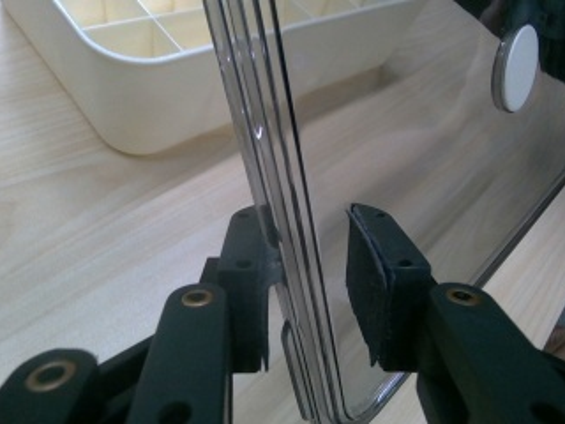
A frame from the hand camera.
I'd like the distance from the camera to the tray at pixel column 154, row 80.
It's about 18.0 cm away.
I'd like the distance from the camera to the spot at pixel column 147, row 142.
It's about 22.1 cm away.
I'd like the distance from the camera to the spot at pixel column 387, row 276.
It's about 7.4 cm away.
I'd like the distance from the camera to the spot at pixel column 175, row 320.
It's about 6.3 cm away.
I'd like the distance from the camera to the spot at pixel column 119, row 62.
It's about 16.7 cm away.
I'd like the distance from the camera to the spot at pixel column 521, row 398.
It's about 4.8 cm away.
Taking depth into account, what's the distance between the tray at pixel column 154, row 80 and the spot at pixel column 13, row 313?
Just about 12.6 cm.
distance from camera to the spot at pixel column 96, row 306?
It's 18.2 cm away.
